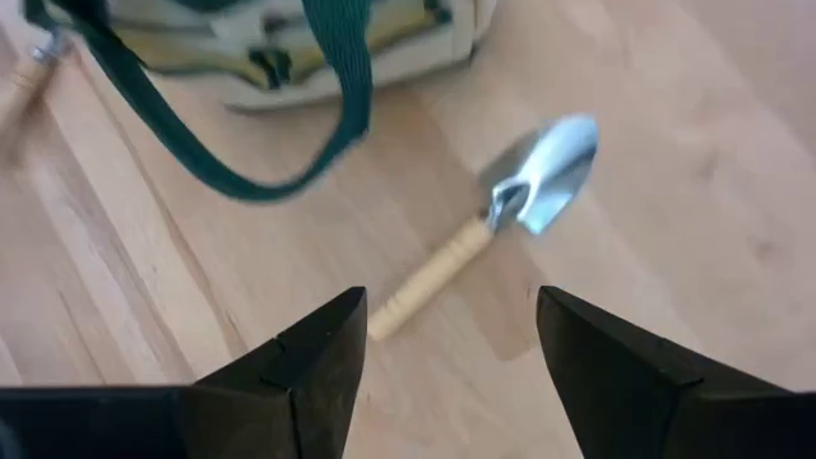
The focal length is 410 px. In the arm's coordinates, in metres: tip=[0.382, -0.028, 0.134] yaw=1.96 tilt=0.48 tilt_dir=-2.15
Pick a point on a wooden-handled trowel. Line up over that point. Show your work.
Wooden-handled trowel: pixel (510, 205)
Where the gripper would land: (495, 270)
Error right in the image ≈ 0.009 m
Error up in the image ≈ 0.037 m
Image right, in the arm's axes = (cos(yaw), sin(yaw)) = (cos(1.96), sin(1.96)) = (-0.379, 0.925)
Image up, in the arm's axes = (-sin(yaw), cos(yaw)) = (-0.925, -0.379)
Move = error right * image right + error up * image up = 0.009 * (-0.379, 0.925) + 0.037 * (-0.925, -0.379) = (-0.038, -0.006) m
New position = tip + move = (0.382, -0.028) + (-0.038, -0.006) = (0.344, -0.034) m
Length of the move = sqrt((-0.038)^2 + (-0.006)^2) = 0.038 m
Lined up before moving (within 0.02 m)? 0.038 >= 0.02, so no
